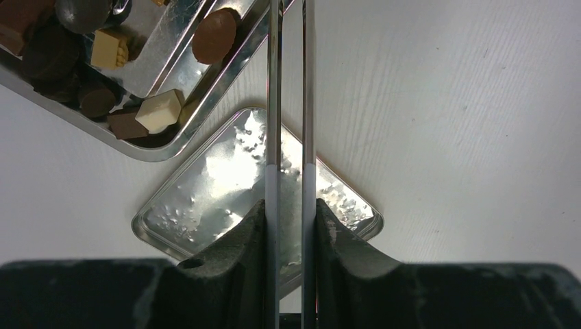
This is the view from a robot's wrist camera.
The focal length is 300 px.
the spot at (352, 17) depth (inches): 8
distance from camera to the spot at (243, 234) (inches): 4
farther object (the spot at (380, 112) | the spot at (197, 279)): spot at (380, 112)
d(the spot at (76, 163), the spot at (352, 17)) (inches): 10
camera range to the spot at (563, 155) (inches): 11
